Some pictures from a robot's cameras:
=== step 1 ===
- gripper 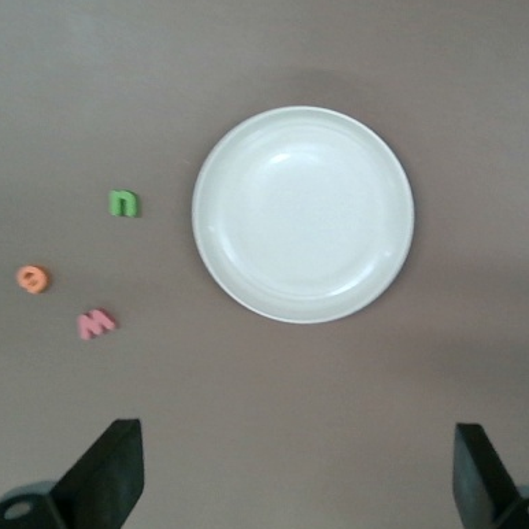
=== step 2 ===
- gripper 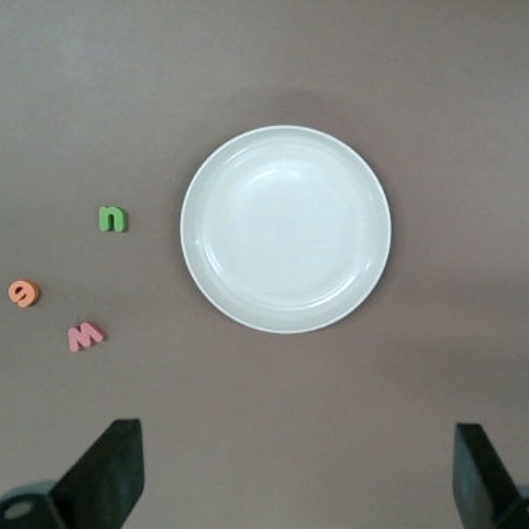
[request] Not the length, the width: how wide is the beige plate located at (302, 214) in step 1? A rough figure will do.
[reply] 20 cm
